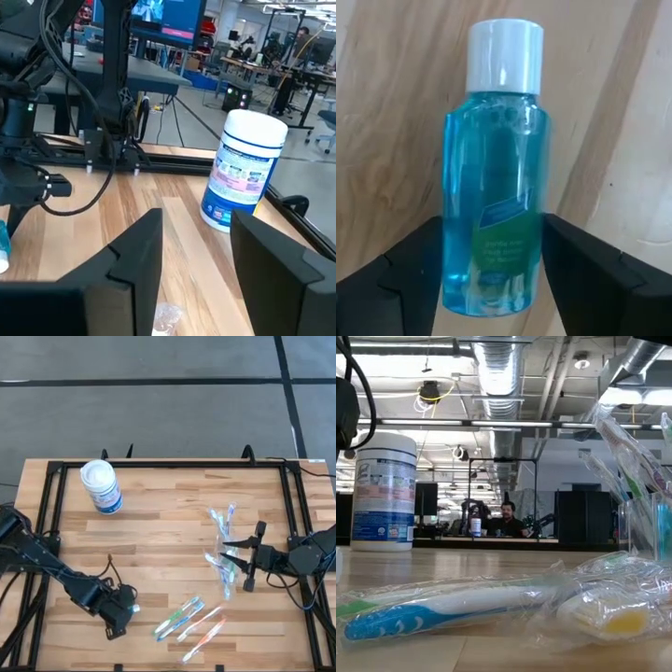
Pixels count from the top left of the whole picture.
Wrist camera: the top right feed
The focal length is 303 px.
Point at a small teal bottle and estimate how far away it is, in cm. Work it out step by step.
Pixel: (492, 140)
Edge pixels: (486, 316), (503, 19)
Apparent size = sqrt((503 - 486)**2 + (316 - 19)**2) = 297 px
Physical size ~ 7.9 cm
Distance = focal length * physical size / apparent size = 303 * 7.9 / 297 = 8.1 cm
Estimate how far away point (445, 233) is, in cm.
8.8
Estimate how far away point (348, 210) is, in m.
0.093
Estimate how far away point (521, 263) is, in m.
0.084
